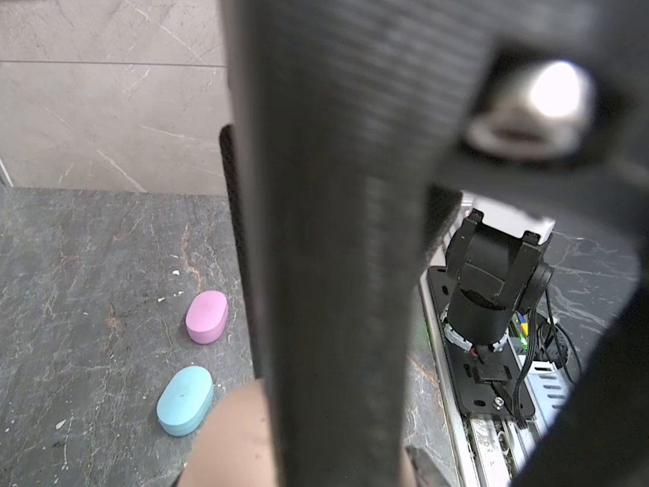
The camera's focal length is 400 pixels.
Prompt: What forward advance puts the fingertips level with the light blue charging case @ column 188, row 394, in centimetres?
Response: 21.4 cm.

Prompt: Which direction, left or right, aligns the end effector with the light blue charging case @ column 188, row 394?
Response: Left.

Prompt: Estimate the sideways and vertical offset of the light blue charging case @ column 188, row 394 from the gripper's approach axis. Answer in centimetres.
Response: Left: 10.8 cm, then down: 18.6 cm.

